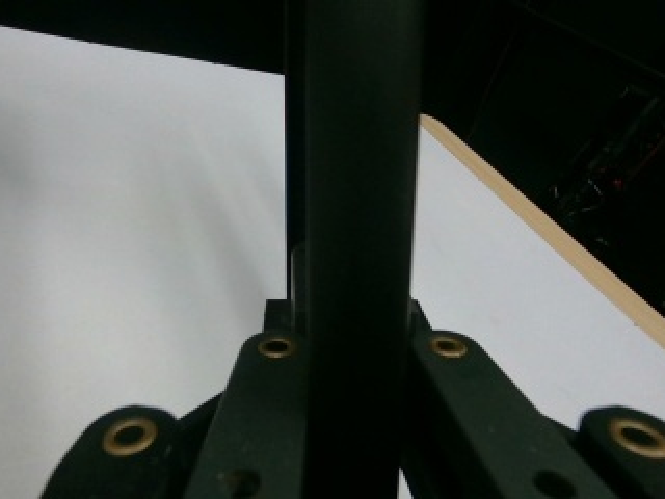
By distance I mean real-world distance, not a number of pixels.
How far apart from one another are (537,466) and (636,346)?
0.36 m

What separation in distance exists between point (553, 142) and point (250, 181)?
4.759 feet

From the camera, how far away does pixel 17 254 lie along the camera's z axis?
0.703ft

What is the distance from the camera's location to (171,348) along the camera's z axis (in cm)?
20.7

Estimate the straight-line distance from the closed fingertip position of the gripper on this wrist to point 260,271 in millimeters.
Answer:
162

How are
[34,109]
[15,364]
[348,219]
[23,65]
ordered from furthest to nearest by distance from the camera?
[23,65]
[34,109]
[15,364]
[348,219]

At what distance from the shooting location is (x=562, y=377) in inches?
11.47

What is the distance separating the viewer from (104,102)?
35.1 centimetres

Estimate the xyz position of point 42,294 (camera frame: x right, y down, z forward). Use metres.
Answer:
(-0.137, 0.021, 0.203)

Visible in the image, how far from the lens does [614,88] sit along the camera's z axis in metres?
1.39

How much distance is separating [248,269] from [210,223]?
0.04m

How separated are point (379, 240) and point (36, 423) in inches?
6.77

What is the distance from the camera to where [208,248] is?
267mm

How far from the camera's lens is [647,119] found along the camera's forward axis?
5.604 feet

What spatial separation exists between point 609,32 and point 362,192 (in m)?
1.63

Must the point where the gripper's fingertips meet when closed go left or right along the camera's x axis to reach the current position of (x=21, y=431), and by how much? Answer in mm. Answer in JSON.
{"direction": "left", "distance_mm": 115}

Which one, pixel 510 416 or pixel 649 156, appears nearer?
pixel 510 416

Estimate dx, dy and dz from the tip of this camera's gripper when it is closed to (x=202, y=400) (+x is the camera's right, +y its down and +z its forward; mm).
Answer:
(-57, 60, 80)

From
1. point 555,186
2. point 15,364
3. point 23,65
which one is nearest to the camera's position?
point 15,364

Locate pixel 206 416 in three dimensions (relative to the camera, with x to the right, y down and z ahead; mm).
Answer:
(-20, 27, 71)

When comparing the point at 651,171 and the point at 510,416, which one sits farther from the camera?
the point at 651,171

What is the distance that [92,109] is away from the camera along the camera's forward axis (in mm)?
339

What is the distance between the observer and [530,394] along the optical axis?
0.27 meters

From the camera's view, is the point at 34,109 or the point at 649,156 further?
the point at 649,156

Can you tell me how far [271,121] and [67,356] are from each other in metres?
0.30

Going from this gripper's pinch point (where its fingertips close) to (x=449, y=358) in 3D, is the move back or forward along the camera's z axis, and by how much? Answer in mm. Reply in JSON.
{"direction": "back", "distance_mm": 38}

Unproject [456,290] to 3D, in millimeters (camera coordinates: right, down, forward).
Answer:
(86, 28, 323)
